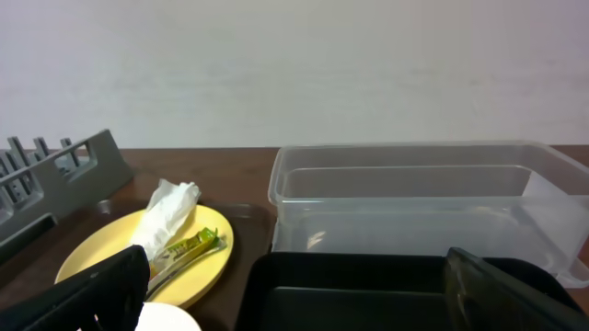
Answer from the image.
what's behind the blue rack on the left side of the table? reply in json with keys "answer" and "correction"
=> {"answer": "a plain pale wall", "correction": "the rack on the left is grey, not blue"}
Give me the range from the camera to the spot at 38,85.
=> 625mm
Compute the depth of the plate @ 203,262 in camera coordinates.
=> 340mm
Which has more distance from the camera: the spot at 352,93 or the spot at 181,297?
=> the spot at 352,93
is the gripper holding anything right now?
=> no, nothing between the fingers
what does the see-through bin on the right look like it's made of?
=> it looks like it's made of clear plastic.
